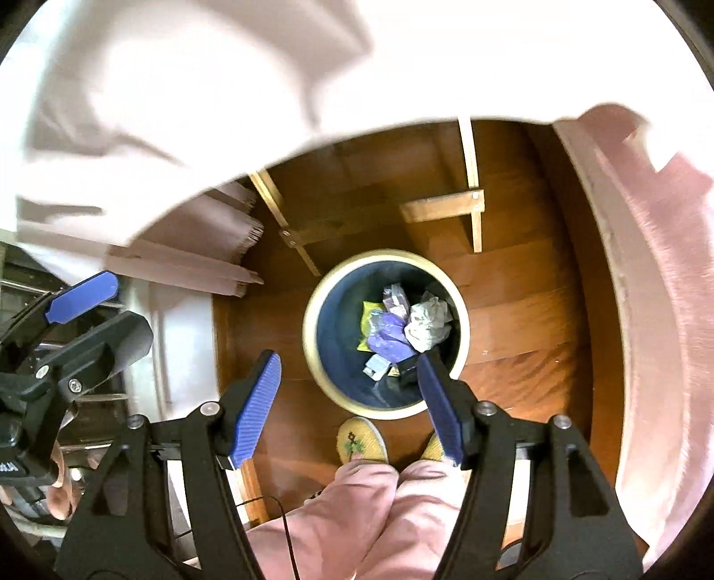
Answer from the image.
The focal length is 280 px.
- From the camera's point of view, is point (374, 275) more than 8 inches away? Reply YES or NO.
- YES.
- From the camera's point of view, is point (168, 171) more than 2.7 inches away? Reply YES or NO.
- YES.
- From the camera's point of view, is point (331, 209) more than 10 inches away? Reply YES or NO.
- YES.
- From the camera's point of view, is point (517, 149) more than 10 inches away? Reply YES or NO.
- YES.
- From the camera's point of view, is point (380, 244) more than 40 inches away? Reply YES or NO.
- NO.
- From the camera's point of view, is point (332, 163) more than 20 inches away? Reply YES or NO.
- YES.
